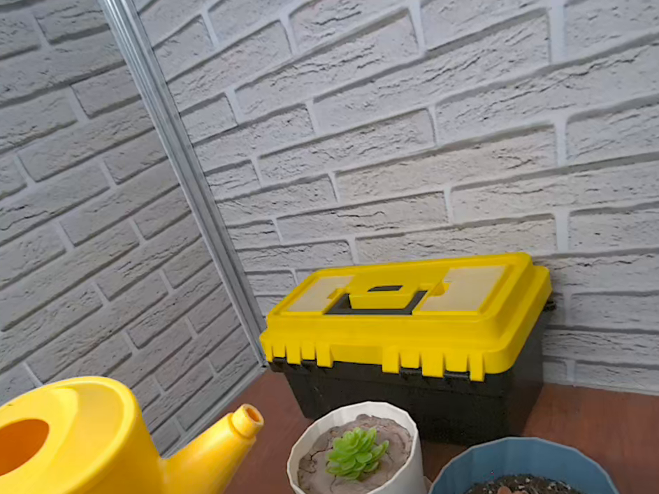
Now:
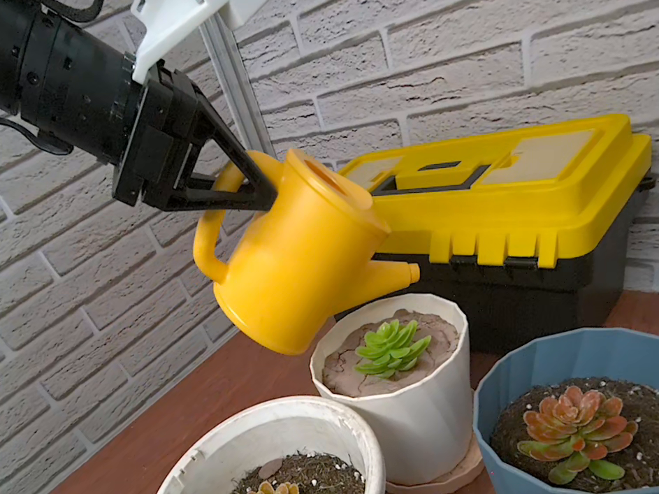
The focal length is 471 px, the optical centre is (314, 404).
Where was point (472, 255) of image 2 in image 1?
[417, 368]
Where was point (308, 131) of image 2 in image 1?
[269, 244]
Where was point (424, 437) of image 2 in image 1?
out of view
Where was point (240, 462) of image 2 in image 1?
out of view
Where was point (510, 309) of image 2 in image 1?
[452, 408]
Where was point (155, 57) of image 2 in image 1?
moved
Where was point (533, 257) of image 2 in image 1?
[466, 372]
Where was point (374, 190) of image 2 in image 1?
[331, 307]
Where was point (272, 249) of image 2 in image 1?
moved
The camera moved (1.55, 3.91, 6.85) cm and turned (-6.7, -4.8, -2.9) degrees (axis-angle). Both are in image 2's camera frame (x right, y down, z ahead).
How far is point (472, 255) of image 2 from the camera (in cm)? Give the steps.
In image 1: (417, 368)
Lens distortion: small, but non-square pixels can throw off triangulation
Depth by eye ~ 43.8 cm
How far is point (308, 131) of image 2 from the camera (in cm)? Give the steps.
In image 1: (269, 244)
Lens distortion: small, but non-square pixels can throw off triangulation
Depth by eye ~ 74.4 cm
